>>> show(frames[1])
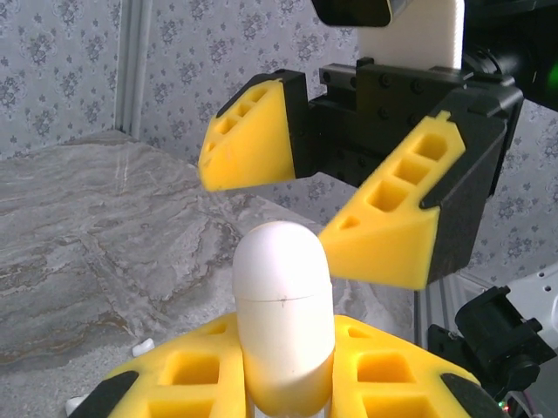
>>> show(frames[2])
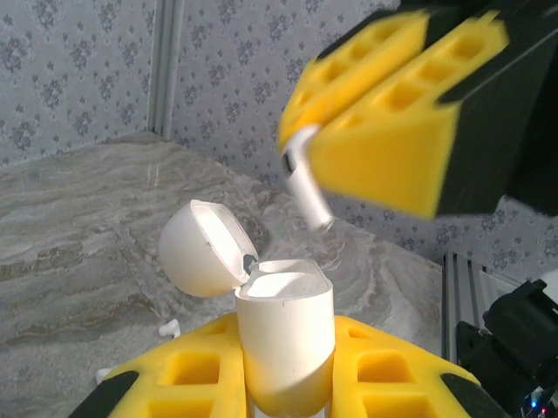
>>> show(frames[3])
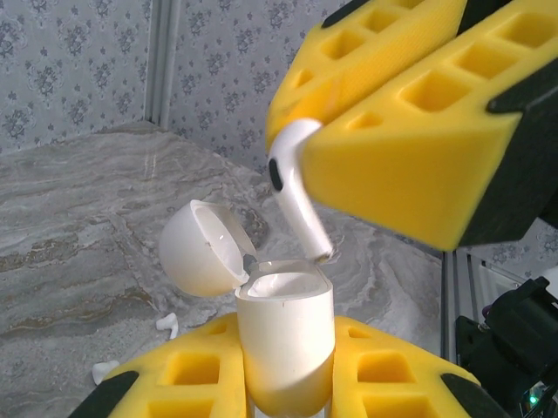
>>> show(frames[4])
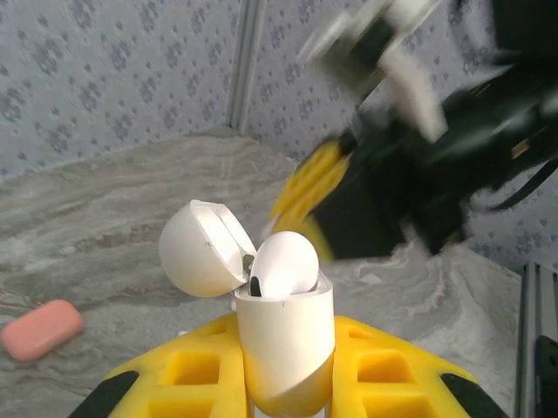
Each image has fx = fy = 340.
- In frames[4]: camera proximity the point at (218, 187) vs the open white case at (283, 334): the open white case at (283, 334)
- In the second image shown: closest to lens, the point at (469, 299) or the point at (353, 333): the point at (353, 333)
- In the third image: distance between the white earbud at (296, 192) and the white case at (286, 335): 1.1 inches
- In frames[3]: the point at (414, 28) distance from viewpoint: 3.0 inches
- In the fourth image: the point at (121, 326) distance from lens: 13.7 inches
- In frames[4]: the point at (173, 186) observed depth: 23.0 inches
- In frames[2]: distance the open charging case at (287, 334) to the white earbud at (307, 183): 1.5 inches
